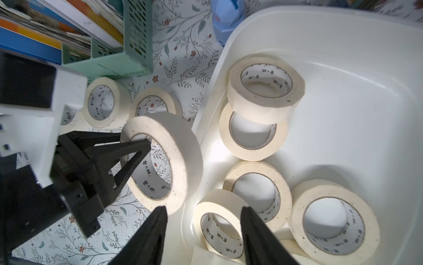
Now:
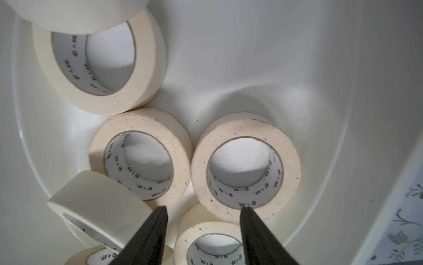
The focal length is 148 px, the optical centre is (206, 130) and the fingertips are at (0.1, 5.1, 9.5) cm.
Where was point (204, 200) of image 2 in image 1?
[297, 235]
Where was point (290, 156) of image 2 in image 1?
[371, 221]
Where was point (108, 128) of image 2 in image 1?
[244, 167]
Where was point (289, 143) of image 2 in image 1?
[370, 211]
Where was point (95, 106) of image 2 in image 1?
[240, 153]
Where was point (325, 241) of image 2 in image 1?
out of view
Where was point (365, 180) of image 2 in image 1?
out of view
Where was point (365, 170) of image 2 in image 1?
out of view
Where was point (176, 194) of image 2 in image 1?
[277, 224]
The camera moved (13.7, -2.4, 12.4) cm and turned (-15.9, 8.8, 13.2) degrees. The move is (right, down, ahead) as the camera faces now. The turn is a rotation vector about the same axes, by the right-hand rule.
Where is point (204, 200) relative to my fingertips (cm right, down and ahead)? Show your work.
Same point in image 1: (297, 235)
Lens distortion: small
Corrected for the turn = (297, 235) rotated by (15.9, -8.8, -13.2) degrees = (273, 161)
Parallax in x = 273 - 204 = 69 px
Pixels from centre = 273 - 206 = 67 px
Depth = (focal length · move right - pixels from centre · move ahead) / parallax = (148 · 13.7 - 67 · 12.4) / 69 = (2027.6 - 830.8) / 69 = 1196.8 / 69 = 17.3 cm
Right of the camera ≈ -0.2 cm
Down from the camera ≈ 7.6 cm
From the fingertips = (right, down, depth) - fingertips = (-0.2, 7.6, 17.3) - (0.1, 5.1, 9.5) = (-0.3, 2.5, 7.8) cm
Between the fingers? no
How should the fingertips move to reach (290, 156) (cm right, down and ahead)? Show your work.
Same point in image 1: (371, 221)
Lens distortion: small
Corrected for the turn = (371, 221) rotated by (15.9, -8.8, -13.2) degrees = (325, 136)
Parallax in x = 325 - 290 = 35 px
Pixels from centre = 325 - 206 = 119 px
Depth = (focal length · move right - pixels from centre · move ahead) / parallax = (148 · 13.7 - 119 · 12.4) / 35 = (2027.6 - 1475.6) / 35 = 552 / 35 = 15.8 cm
Right of the camera ≈ 9.0 cm
Down from the camera ≈ 2.6 cm
From the fingertips = (right, down, depth) - fingertips = (9.0, 2.6, 15.8) - (0.1, 5.1, 9.5) = (8.9, -2.5, 6.3) cm
Between the fingers? no
